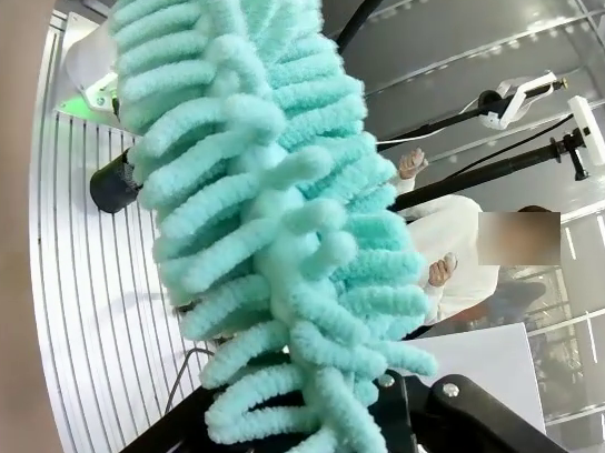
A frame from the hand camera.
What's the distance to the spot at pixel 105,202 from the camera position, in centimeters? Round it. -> The range from the camera to the spot at pixel 105,202 is 62 centimeters.
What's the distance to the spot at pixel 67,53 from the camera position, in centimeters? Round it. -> The range from the camera to the spot at pixel 67,53 is 60 centimeters.
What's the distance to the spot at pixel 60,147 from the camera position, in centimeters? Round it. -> The range from the camera to the spot at pixel 60,147 is 58 centimeters.
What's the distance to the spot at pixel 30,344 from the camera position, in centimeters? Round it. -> The range from the camera to the spot at pixel 30,344 is 34 centimeters.
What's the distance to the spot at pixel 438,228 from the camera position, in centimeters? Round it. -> The range from the camera to the spot at pixel 438,228 is 151 centimeters.
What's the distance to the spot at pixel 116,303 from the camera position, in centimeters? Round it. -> The range from the camera to the spot at pixel 116,303 is 61 centimeters.
